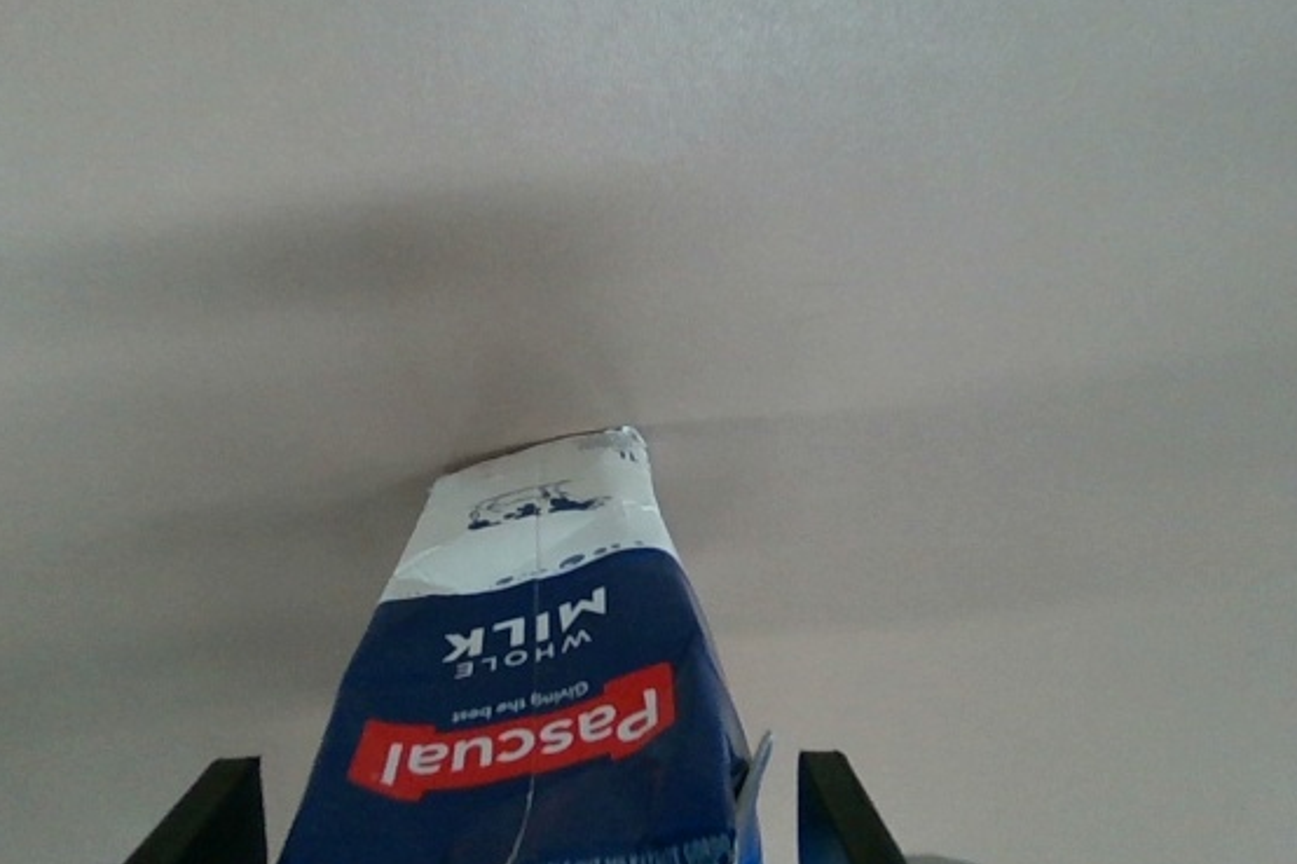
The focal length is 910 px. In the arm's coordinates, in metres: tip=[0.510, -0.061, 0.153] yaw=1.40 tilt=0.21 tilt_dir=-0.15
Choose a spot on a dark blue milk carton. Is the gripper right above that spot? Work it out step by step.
Dark blue milk carton: at (525, 820)
Spot straight below the gripper: (531, 769)
Offset right in the picture: about 0.001 m
Offset up in the picture: about 0.013 m (measured in the arm's xy plane; from this camera angle, the point appears below the landing spot)
Picture right, in the arm's axes = (cos(yaw), sin(yaw)) = (cos(1.40), sin(1.40)) = (0.170, 0.985)
Picture up, in the arm's axes = (-sin(yaw), cos(yaw)) = (-0.985, 0.170)
Move = offset right * picture right + offset up * picture up = 0.001 * (0.170, 0.985) + 0.013 * (-0.985, 0.170) = (-0.013, 0.003) m
New position = tip + move = (0.510, -0.061) + (-0.013, 0.003) = (0.497, -0.058) m
Distance to move = sqrt((-0.013)^2 + 0.003^2) = 0.013 m
Lined up (within 0.02 m)? 0.013 < 0.02, so yes
